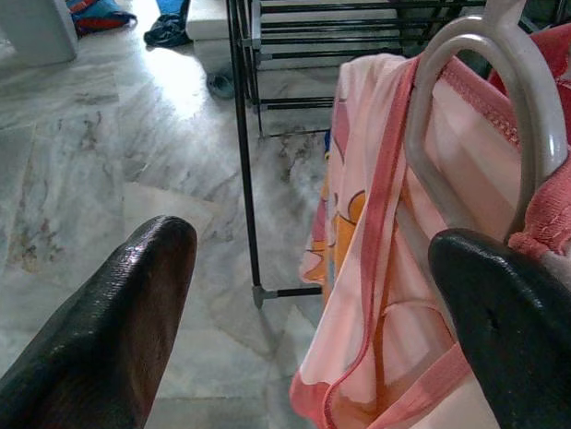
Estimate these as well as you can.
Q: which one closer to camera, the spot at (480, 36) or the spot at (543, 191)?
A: spot at (543, 191)
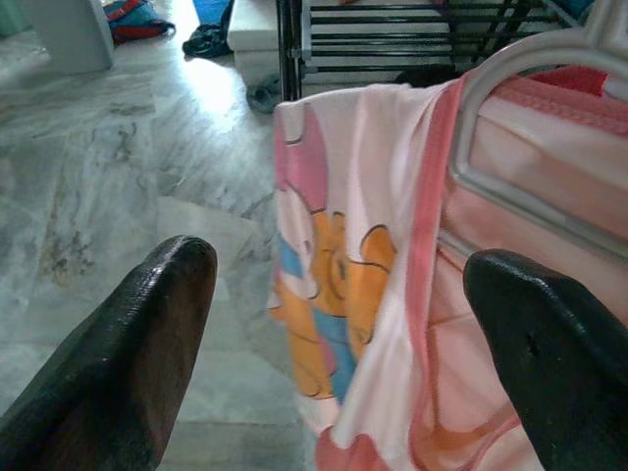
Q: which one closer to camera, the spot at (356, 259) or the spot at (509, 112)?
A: spot at (509, 112)
